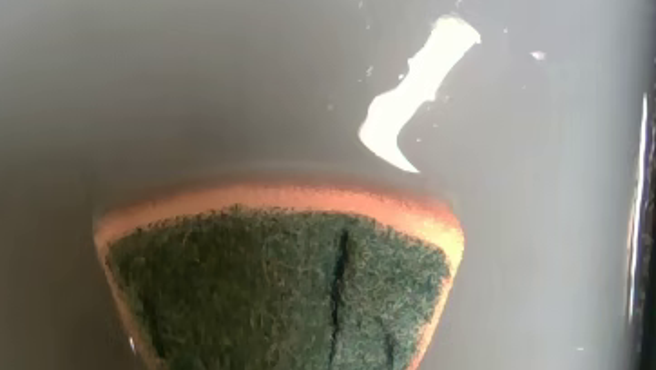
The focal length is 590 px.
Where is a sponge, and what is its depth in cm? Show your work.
Pixel: (281, 282)
Opposite edges: (136, 340), (426, 340)
Span in pixels = 426 − 136 = 290 px
Actual span ≈ 4.8 cm
Distance from the camera = focal length × actual span ÷ span in pixels = 590 × 4.8 ÷ 290 = 9.8 cm
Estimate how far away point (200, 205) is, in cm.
9.4
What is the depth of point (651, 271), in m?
0.103
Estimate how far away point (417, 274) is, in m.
0.095
